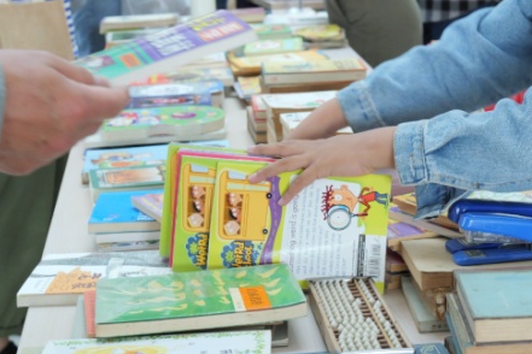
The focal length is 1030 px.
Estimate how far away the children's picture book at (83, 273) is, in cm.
127.1
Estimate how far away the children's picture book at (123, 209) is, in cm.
142.7
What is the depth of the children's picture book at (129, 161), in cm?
180.1
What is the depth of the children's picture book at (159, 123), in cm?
192.0
